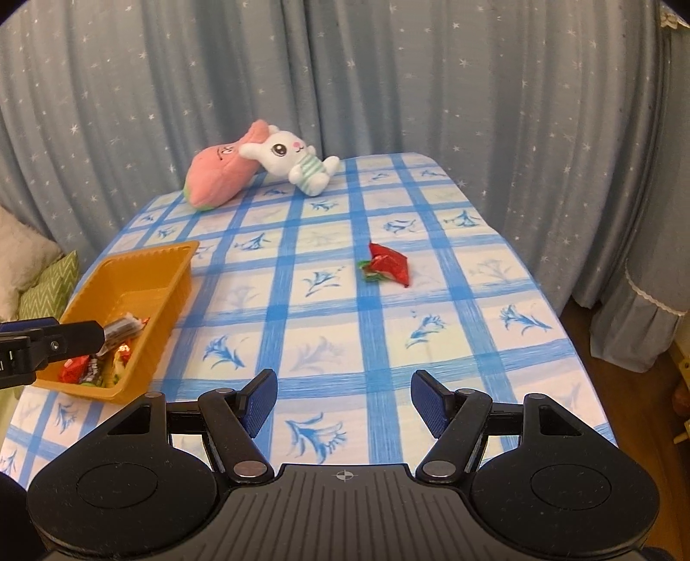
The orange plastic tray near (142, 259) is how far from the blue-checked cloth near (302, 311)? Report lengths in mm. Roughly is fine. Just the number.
285
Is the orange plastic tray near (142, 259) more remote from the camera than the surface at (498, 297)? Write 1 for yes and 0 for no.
1
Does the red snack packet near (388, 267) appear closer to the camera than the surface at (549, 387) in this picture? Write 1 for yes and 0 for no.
0
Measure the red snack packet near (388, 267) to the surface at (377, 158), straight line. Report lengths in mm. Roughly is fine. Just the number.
491
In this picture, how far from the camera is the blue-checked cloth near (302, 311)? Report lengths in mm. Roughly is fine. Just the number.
394
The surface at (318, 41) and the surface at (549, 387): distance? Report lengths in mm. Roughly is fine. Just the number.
852
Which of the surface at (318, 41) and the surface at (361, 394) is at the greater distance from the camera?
surface at (318, 41)
